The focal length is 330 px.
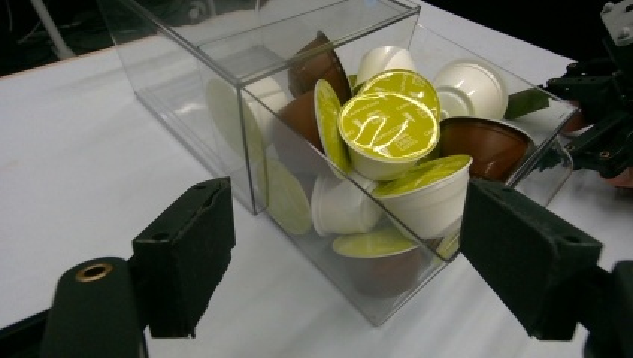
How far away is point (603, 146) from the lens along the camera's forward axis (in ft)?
1.039

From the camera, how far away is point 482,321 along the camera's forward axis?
10.32 inches

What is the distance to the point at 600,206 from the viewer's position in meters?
0.346

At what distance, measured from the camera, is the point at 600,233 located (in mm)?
322

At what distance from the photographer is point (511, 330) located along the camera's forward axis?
261 millimetres

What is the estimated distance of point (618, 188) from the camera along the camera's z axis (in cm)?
36.6

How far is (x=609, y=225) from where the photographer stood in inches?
12.99

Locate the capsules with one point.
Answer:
(388, 130)

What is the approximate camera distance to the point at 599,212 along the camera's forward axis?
34.0 centimetres
